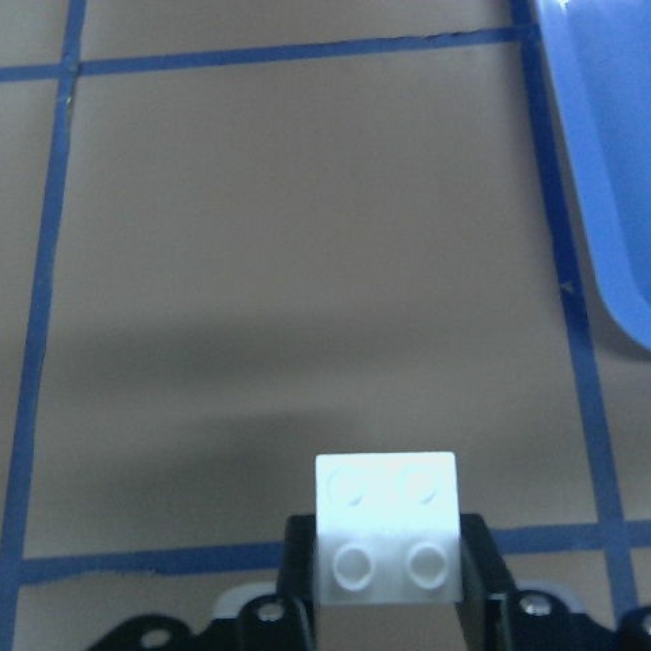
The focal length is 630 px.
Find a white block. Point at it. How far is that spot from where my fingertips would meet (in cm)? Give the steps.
Where the fingertips would meet: at (384, 553), depth ≈ 16.0 cm
White block: at (388, 507), depth ≈ 13.9 cm
Ahead = object depth - fingertip depth = 13.9 - 16.0 = -2.1 cm
Right of the fingertips ≈ -0.1 cm
Down from the fingertips ≈ -1.8 cm
Distance = √(ahead² + right² + down²) = √((-2.1)² + (-0.1)² + (-1.8)²) = 2.8 cm
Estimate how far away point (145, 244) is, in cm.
29.7
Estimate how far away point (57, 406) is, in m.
0.273
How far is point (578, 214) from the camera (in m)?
0.284
